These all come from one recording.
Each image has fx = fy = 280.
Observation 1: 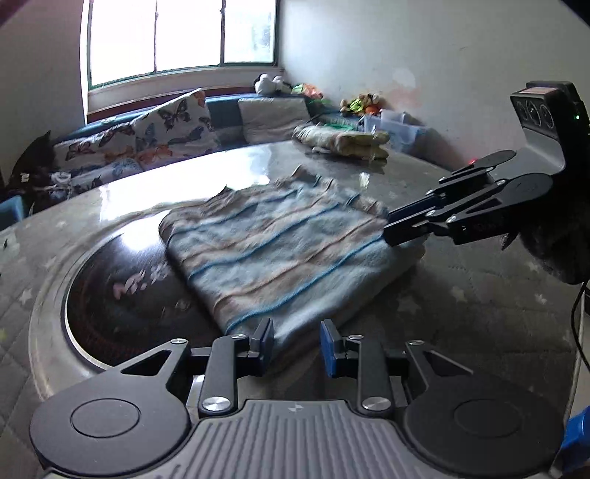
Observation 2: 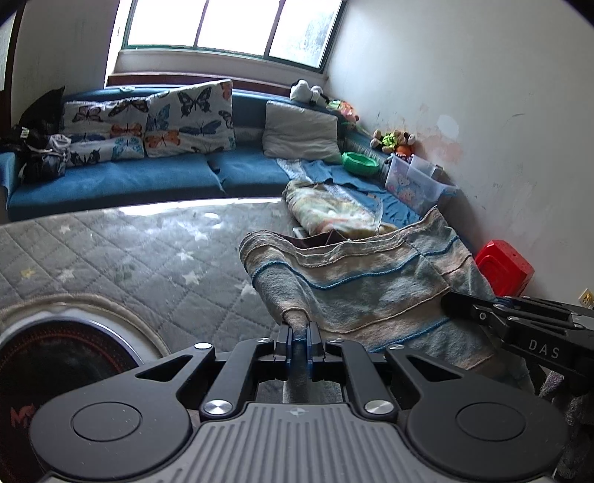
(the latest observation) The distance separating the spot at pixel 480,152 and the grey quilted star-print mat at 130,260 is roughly 1.76 meters.
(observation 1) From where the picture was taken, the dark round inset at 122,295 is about 0.22 meters away.
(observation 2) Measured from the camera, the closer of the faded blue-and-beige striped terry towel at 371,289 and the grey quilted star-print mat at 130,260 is the faded blue-and-beige striped terry towel.
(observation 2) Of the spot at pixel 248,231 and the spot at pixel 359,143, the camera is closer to the spot at pixel 248,231.
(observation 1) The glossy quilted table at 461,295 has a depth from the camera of 0.22 meters.
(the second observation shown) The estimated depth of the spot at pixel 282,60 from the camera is 2.10 meters.
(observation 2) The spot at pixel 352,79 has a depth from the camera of 2.06 meters.
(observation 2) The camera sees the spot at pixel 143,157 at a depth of 1.27 meters.
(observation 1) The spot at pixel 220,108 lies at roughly 1.71 meters from the camera.
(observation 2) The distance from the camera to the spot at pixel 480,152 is 1.30 meters.
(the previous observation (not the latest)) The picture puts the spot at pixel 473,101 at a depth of 1.23 meters.
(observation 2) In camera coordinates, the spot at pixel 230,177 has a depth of 1.30 meters.
